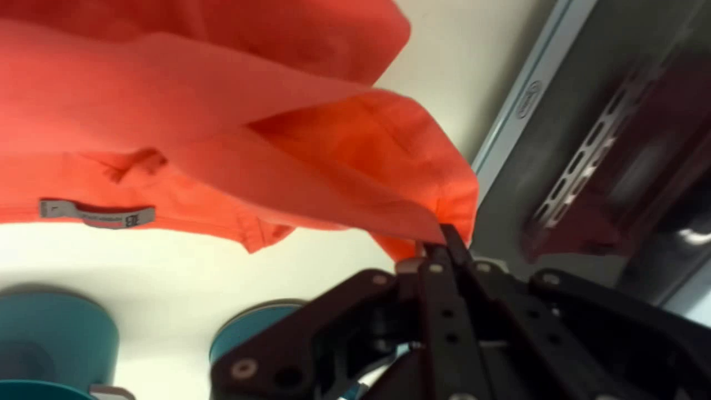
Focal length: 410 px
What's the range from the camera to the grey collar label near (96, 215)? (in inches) Depth: 10.7 in.
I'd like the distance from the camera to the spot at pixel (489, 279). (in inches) About 4.8 in from the camera.
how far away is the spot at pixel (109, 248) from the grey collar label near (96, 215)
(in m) That's roughly 0.040 m.
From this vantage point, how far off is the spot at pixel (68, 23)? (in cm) I'd estimate 20.0 cm.
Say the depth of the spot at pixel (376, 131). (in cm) About 19.1 cm.
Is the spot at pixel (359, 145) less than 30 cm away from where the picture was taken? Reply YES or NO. YES
